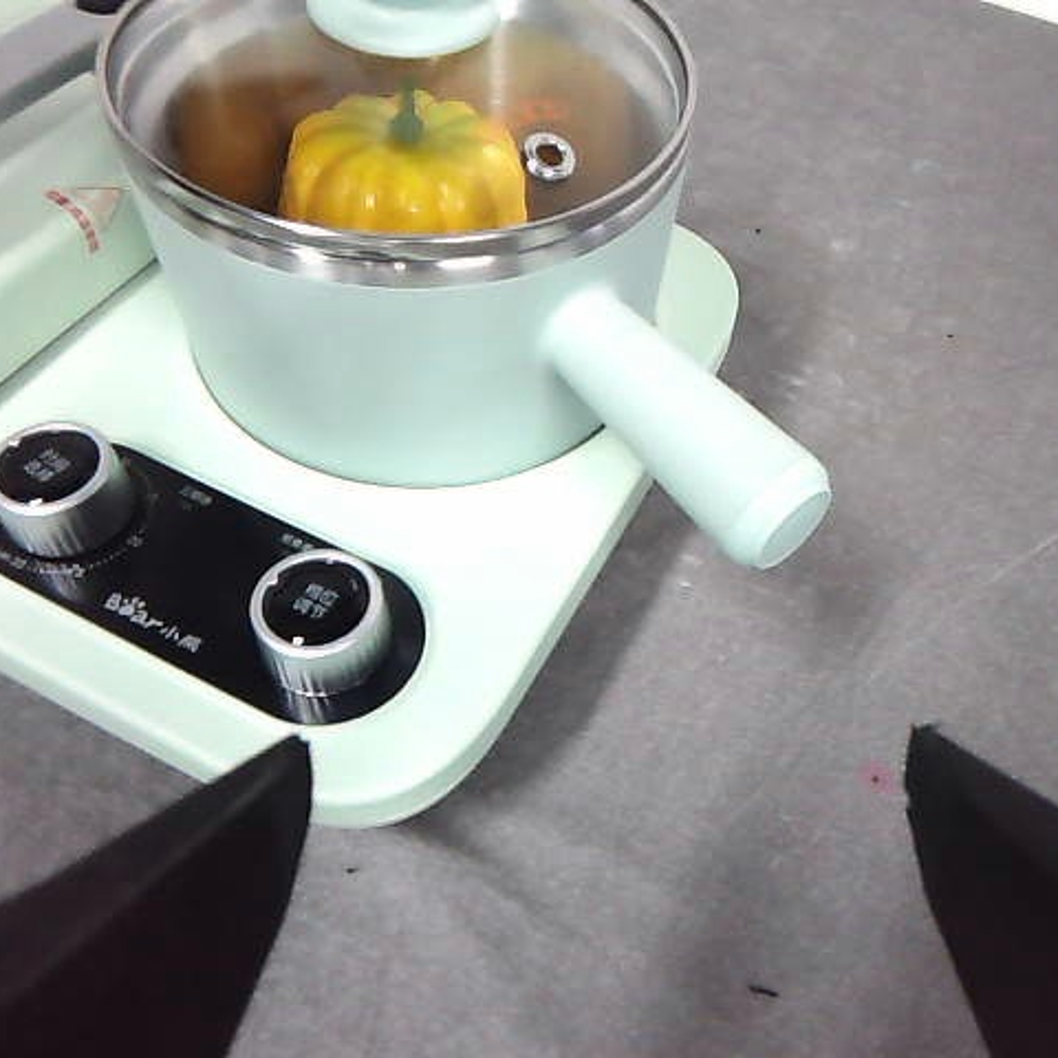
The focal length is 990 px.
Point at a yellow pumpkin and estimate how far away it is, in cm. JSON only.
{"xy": [406, 162], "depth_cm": 31.0}
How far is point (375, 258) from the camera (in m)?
0.233
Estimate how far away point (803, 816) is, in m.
0.308
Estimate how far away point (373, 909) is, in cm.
28.1
